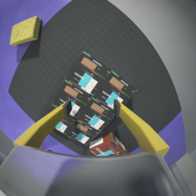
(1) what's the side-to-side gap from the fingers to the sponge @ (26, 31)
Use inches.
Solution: 6.0 in to the left.
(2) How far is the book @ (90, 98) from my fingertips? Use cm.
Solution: 1.8 cm.
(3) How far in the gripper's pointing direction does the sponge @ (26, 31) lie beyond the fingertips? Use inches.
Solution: 0.5 in.
